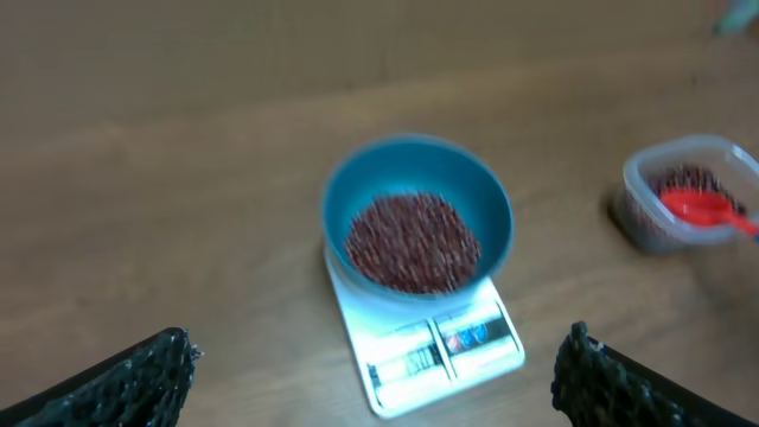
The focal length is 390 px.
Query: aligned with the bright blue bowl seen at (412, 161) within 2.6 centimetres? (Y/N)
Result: N
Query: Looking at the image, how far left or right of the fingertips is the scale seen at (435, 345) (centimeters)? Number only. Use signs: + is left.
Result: -5.0
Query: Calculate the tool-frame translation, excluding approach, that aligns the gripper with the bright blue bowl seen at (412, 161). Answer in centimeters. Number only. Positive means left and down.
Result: (-3.1, 5.5)
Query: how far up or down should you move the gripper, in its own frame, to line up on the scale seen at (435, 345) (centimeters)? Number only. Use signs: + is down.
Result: 19.3
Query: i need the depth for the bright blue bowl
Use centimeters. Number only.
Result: 40.0
